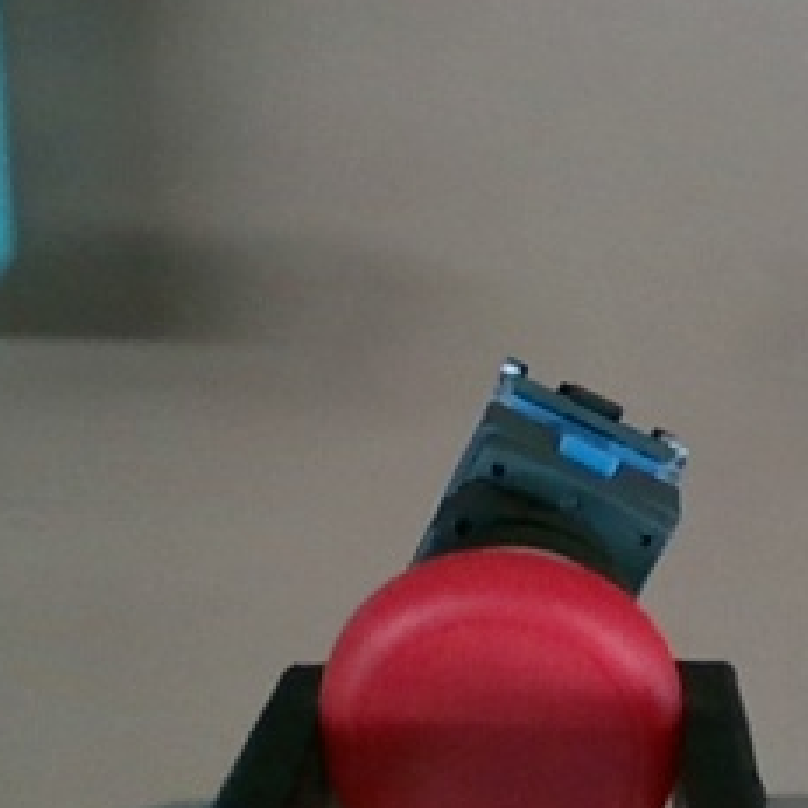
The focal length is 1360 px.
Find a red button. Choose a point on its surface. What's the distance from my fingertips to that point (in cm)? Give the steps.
Where the fingertips would meet: at (510, 741), depth ≈ 16.4 cm
Red button: at (501, 704), depth ≈ 13.8 cm
Ahead = object depth - fingertip depth = 13.8 - 16.4 = -2.6 cm
Right of the fingertips ≈ 0.1 cm
Down from the fingertips ≈ -1.4 cm
Total distance = √(ahead² + right² + down²) = √((-2.6)² + 0.1² + (-1.4)²) = 3.0 cm
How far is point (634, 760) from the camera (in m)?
0.139
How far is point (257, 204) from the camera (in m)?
0.337
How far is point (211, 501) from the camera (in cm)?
35.7
